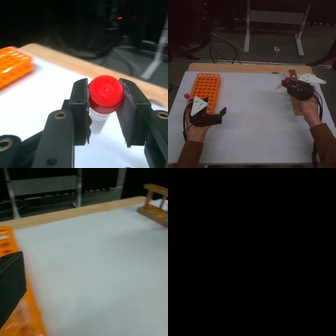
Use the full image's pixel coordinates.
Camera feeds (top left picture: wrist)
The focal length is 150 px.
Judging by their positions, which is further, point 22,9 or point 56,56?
point 22,9

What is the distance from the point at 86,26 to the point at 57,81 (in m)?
1.217

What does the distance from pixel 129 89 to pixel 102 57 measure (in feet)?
5.695

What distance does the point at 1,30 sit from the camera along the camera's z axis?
1139mm

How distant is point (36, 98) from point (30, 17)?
1.207 m

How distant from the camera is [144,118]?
69mm

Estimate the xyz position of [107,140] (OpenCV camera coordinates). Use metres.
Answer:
(0.044, 0.104, 0.279)

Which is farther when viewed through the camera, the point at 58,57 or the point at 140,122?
the point at 58,57

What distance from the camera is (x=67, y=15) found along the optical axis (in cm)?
149.2

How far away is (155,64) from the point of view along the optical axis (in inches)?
61.85

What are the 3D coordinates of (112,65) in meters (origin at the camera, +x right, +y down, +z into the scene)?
(0.311, -0.202, 1.650)

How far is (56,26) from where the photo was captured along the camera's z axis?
1.558 m

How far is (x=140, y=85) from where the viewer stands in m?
0.431

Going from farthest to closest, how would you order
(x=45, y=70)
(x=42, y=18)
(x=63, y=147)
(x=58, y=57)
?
(x=42, y=18) > (x=58, y=57) > (x=45, y=70) > (x=63, y=147)

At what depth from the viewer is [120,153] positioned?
0.259 meters

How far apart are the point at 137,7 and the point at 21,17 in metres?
1.140

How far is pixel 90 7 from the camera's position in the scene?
4.481ft

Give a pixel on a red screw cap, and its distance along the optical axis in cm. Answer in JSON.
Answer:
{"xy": [106, 94], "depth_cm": 7.7}
